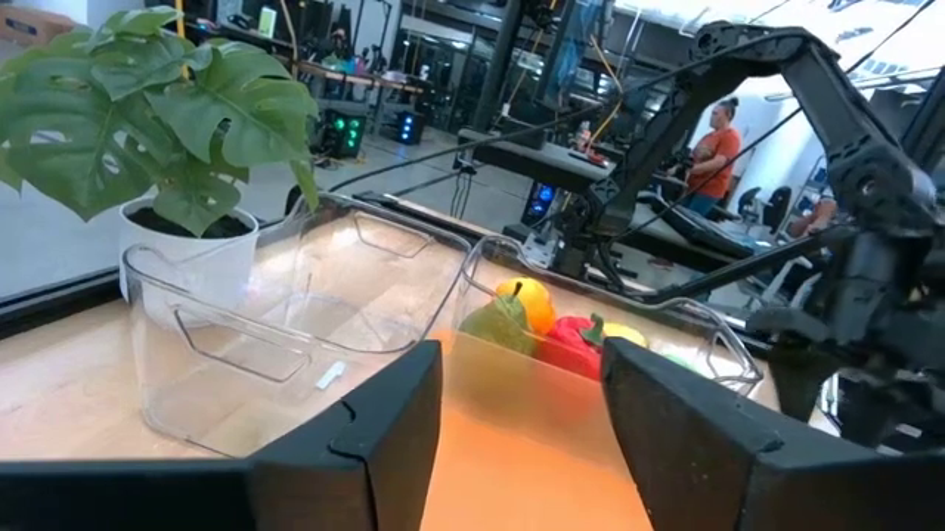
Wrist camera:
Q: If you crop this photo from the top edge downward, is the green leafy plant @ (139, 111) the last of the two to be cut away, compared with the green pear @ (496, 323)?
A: No
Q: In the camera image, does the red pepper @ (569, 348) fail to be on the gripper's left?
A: Yes
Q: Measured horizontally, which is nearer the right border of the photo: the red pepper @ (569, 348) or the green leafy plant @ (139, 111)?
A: The red pepper
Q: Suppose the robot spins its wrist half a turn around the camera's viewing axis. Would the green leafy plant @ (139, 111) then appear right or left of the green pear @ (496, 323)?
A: Right
